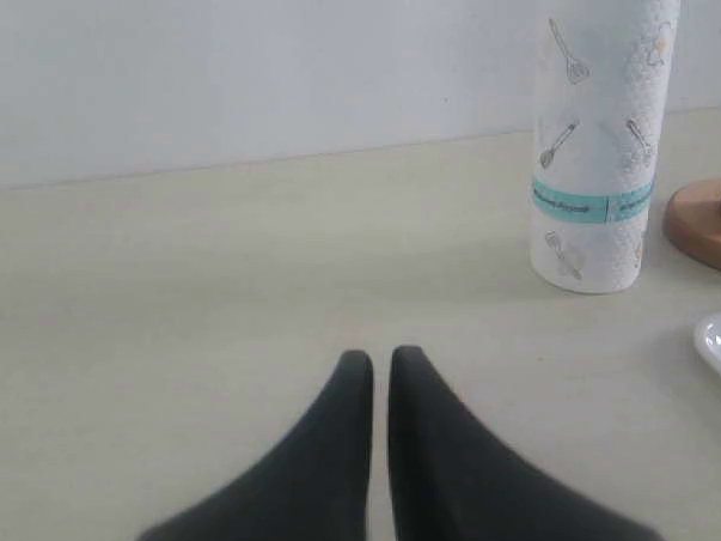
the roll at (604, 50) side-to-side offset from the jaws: Right: 12.4cm.
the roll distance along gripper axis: 25.3cm.
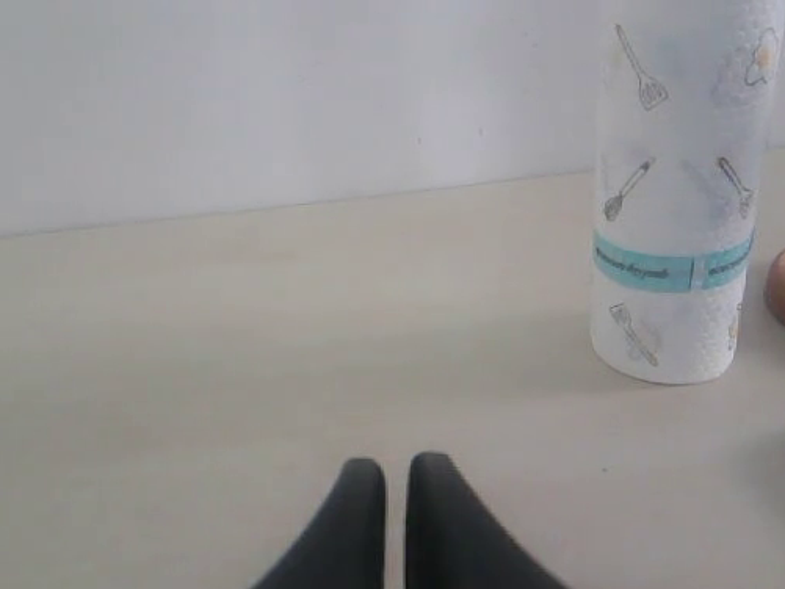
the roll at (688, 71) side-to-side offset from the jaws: Right: 12.5cm.
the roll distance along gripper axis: 25.3cm.
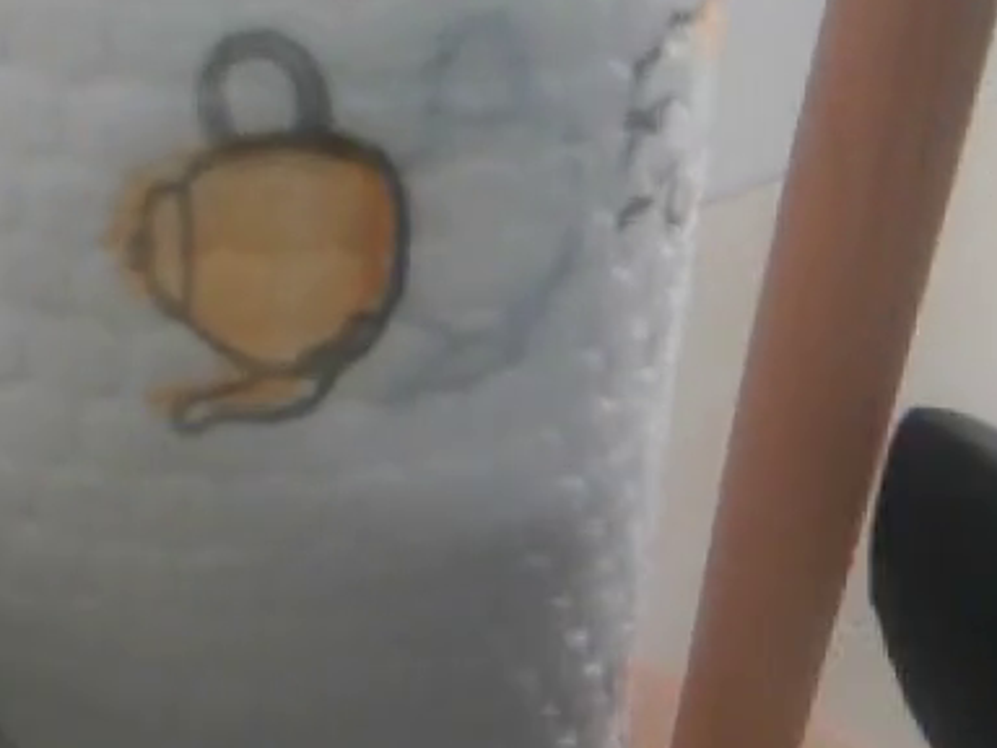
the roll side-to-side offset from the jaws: Left: 0.9cm.
